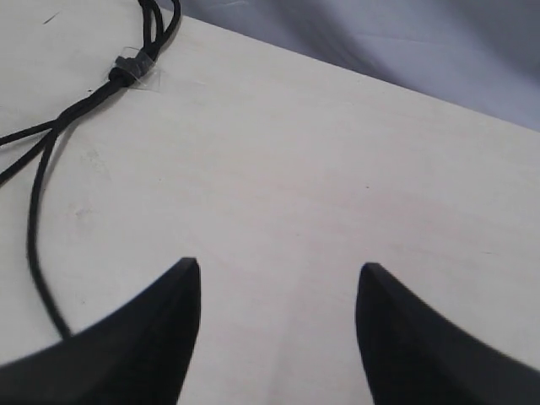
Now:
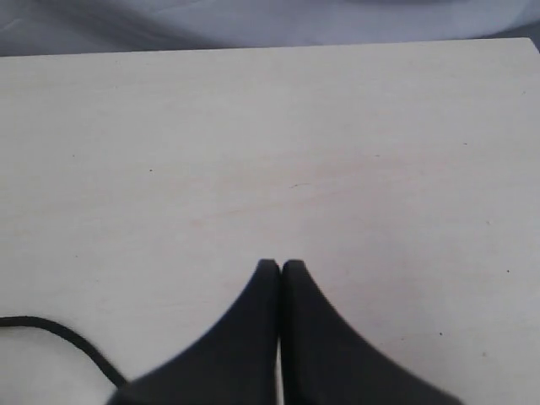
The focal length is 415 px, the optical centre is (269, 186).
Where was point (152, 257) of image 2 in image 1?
[352, 260]
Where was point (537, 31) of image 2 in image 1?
out of view
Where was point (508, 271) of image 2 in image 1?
out of view
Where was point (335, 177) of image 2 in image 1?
[523, 258]
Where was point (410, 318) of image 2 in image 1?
out of view
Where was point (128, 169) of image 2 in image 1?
[346, 177]
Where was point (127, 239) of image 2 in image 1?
[335, 236]
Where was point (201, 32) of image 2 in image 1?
[391, 66]
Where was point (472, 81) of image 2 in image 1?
out of view
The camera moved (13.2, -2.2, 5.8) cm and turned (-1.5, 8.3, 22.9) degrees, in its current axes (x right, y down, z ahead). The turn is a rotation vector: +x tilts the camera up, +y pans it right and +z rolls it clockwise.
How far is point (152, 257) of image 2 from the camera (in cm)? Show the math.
Match in image 1: (352, 260)
Lens distortion: small
With the camera's turn undone = (352, 260) rotated by (1.5, -8.3, -22.9) degrees = (312, 222)
Disparity in x = 312 - 152 = 160 px
Pixels from centre = 312 - 269 = 43 px
Depth = (focal length * move right - pixels from centre * move ahead) / disparity = (415 * 13.2 - 43 * 5.8) / 160 = (5478 - 249.4) / 160 = 5228.6 / 160 = 32.7 cm
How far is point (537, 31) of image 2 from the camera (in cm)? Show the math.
Match in image 1: out of view, so can't triangulate
Estimated depth: about 65.0 cm
